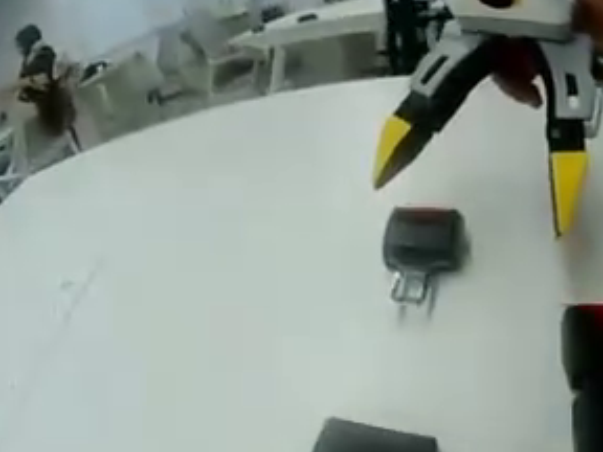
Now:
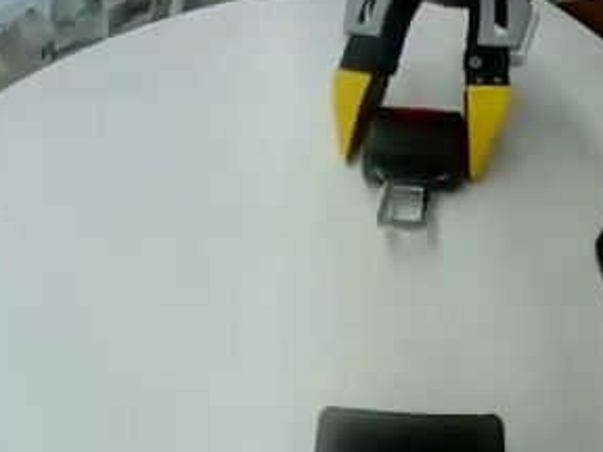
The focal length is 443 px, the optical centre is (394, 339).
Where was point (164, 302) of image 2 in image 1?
[234, 342]
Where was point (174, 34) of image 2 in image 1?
[270, 112]
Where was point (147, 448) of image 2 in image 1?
[205, 437]
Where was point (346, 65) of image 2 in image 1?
moved
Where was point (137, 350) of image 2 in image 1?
[210, 373]
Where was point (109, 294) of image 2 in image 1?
[196, 331]
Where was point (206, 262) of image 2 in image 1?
[268, 318]
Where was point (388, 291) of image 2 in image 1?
[391, 351]
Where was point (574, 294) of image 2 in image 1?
[538, 362]
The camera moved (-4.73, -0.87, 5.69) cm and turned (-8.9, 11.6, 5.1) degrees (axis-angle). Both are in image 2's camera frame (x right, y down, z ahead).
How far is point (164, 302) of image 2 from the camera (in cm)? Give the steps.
Match in image 1: (234, 342)
Lens distortion: too large to triangulate
Depth by eye ≈ 16.8 cm
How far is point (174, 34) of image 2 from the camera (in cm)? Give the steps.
Match in image 1: (270, 112)
Lens distortion: too large to triangulate
Depth by eye ≈ 39.1 cm
